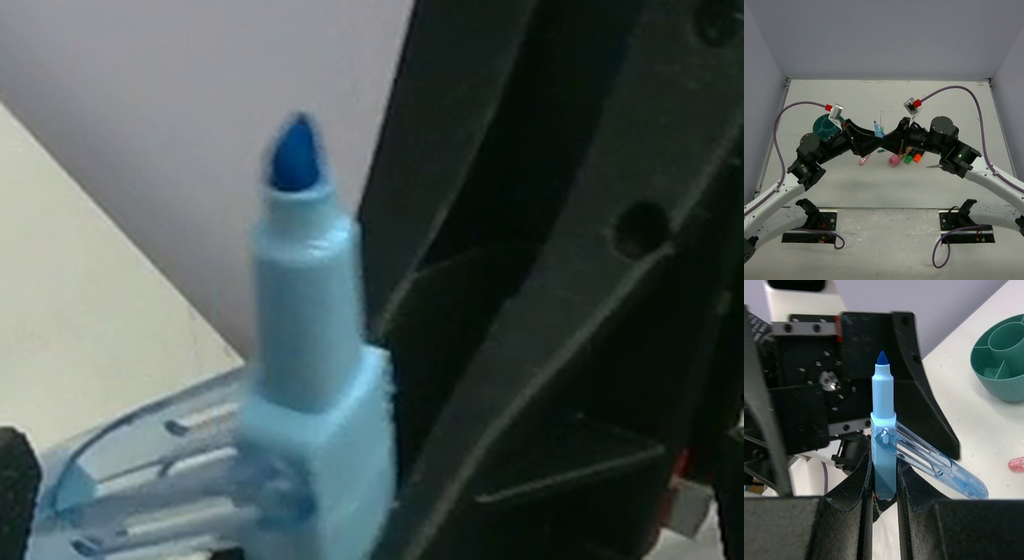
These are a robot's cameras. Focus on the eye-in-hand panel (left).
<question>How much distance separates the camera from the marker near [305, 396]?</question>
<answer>11.6 cm.</answer>
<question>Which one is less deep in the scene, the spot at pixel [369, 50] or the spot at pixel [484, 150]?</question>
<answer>The spot at pixel [484, 150].</answer>
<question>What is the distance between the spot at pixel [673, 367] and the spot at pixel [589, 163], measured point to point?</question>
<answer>3.7 cm.</answer>
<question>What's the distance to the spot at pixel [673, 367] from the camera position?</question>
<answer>17.5 cm.</answer>
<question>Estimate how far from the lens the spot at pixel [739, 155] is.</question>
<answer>16.0 cm.</answer>
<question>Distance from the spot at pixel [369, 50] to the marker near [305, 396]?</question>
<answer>65.6 cm.</answer>
